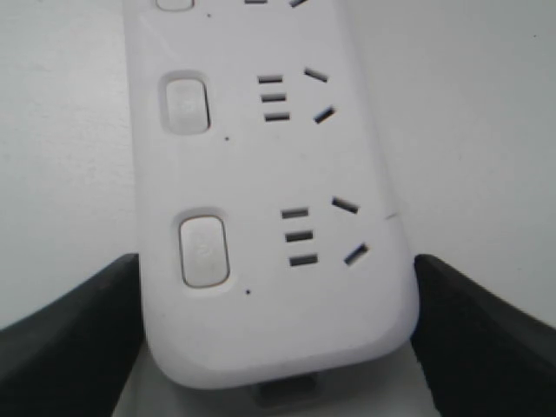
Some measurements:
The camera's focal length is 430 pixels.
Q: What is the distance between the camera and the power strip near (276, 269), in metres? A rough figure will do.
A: 0.10 metres.
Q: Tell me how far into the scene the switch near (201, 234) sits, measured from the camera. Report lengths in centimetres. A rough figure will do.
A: 10 centimetres.
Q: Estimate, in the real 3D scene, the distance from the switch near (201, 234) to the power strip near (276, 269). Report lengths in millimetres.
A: 19 millimetres.
